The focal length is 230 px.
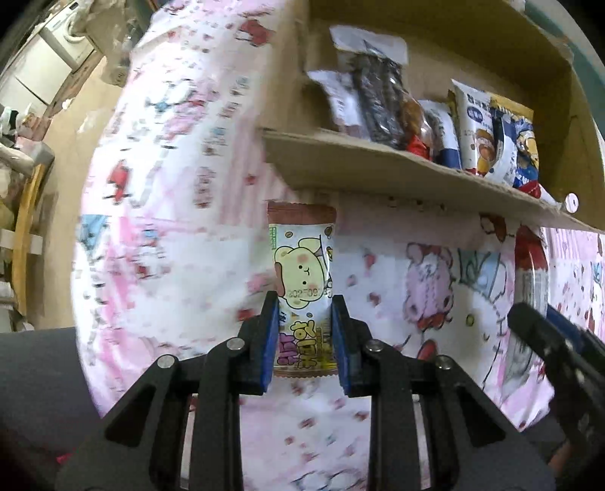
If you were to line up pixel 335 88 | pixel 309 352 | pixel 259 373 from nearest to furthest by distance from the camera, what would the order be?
pixel 259 373 < pixel 309 352 < pixel 335 88

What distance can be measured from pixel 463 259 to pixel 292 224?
13.3cm

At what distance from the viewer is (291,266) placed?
11.3cm

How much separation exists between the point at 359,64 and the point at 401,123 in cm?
5.6

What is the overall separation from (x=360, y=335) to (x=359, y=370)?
0.74 inches

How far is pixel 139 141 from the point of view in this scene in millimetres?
154

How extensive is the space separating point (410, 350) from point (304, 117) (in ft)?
0.58

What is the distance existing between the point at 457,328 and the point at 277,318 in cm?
13.3

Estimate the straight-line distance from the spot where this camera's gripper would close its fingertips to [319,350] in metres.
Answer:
0.03

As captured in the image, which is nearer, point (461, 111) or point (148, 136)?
point (461, 111)

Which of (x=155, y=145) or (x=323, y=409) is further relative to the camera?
(x=155, y=145)

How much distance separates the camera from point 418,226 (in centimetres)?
15.1

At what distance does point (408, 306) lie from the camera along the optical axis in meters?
0.14

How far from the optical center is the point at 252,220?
145mm

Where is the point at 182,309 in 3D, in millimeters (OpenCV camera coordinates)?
(-79, 44, 133)

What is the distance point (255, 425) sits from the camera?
0.386 ft

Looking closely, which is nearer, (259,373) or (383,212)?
(259,373)

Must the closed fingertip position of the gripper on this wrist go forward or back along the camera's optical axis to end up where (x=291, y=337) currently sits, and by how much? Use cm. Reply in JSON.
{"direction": "back", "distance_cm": 2.1}

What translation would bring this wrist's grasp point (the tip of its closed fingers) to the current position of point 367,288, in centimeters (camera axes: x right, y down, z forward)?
(4.1, -0.6, 1.1)

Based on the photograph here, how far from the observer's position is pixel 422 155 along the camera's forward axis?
0.13m

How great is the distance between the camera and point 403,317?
0.14m

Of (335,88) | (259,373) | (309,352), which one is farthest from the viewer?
(335,88)

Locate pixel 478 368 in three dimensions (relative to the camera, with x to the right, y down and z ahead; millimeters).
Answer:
(141, 102, 128)

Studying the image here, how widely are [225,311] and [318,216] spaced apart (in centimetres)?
8.1

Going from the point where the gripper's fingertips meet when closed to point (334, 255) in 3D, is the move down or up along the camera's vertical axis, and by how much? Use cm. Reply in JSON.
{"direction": "up", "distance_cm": 2.6}

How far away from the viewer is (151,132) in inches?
6.07

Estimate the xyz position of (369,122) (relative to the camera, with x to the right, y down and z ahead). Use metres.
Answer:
(0.044, -0.080, 0.137)
